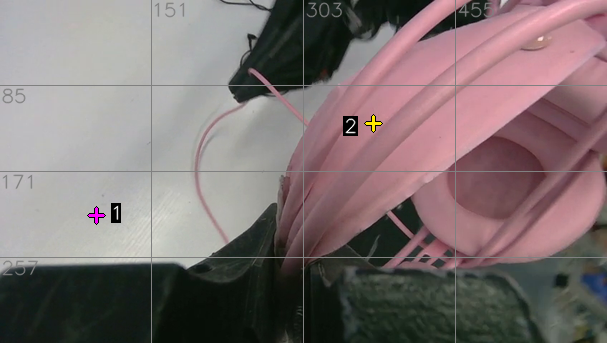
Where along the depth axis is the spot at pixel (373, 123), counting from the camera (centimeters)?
8.8

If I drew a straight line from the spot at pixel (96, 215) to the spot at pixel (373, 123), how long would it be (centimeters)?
43.2

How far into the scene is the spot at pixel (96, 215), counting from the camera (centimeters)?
40.0

